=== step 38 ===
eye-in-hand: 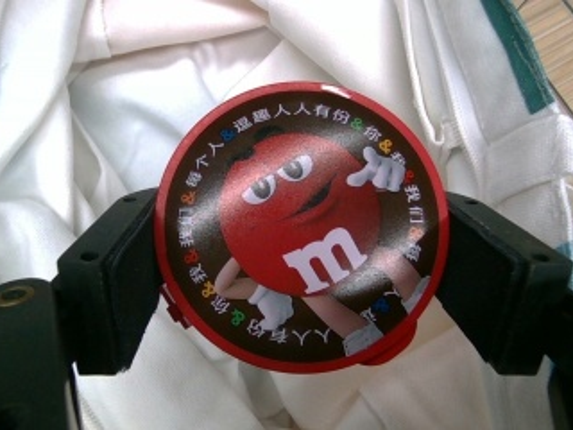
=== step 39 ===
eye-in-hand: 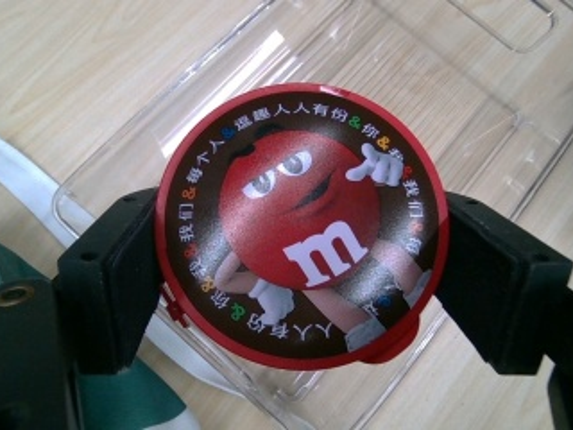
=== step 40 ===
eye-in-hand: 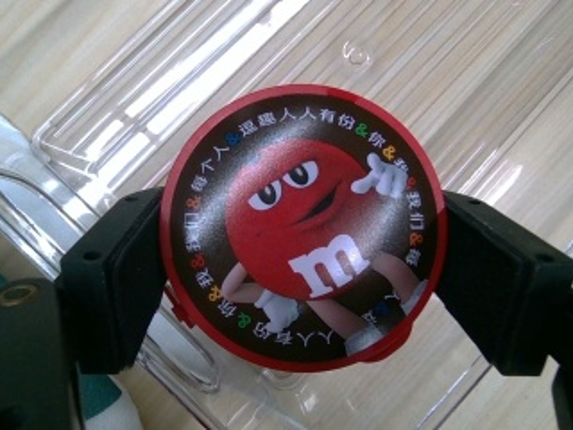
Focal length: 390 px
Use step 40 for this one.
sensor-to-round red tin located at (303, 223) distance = 7 centimeters.
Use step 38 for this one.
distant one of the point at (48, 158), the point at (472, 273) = The point at (48, 158).
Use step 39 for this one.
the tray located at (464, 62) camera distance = 29 centimeters.
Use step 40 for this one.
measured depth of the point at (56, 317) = 6 centimeters.
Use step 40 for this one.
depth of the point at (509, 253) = 7 centimeters.
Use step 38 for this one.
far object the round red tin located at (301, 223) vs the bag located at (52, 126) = The bag.
